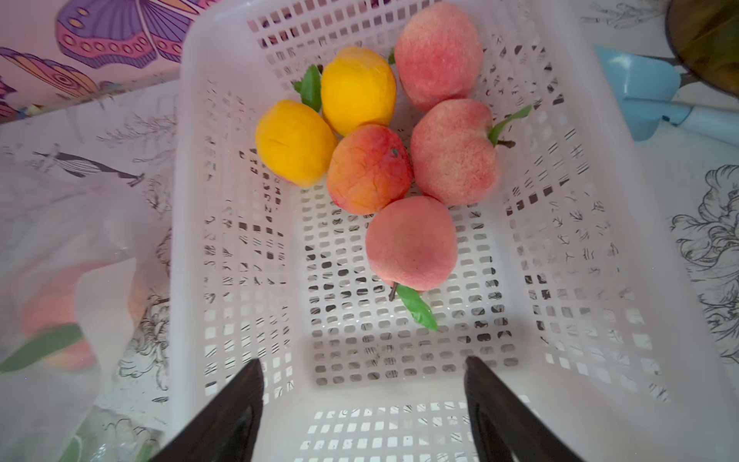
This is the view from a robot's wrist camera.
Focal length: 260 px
What's the difference between how far pixel <120, 32> is and how far the white slotted basket located at <179, 208> is from the camera?

It's 0.154 m deeper.

please estimate depth for pixel <311, 189>

Estimated at 0.273 m.

Pixel <650, 216> — depth?

0.123 m.

